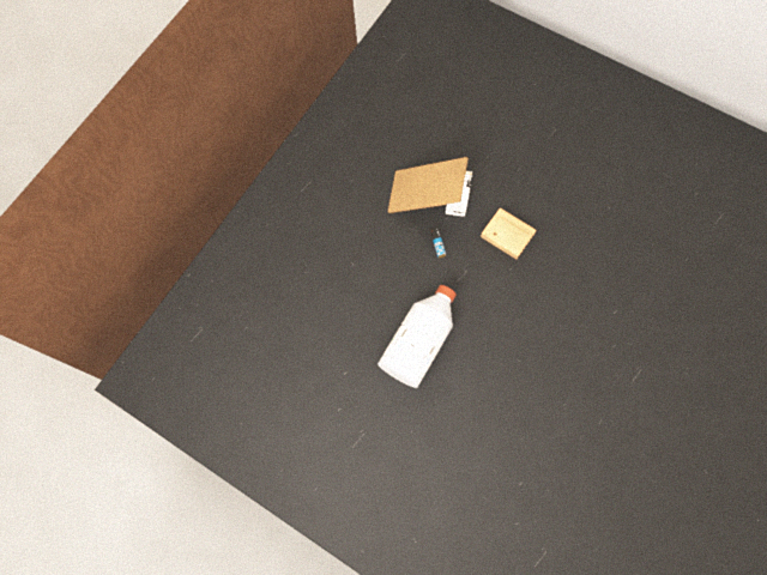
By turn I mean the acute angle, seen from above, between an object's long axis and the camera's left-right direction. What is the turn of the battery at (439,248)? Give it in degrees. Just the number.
76
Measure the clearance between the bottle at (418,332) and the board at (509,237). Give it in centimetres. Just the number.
12.1
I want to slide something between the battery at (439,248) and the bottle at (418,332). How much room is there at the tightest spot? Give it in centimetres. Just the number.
6.4
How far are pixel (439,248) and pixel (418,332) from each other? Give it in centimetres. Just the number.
17.1
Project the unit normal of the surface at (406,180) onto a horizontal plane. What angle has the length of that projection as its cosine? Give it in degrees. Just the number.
55
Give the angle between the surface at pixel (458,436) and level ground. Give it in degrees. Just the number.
0
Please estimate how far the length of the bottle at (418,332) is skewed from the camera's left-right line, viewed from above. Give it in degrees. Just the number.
59
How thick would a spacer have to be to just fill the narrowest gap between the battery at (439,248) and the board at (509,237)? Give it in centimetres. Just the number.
6.6
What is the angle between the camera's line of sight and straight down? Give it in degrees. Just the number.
19
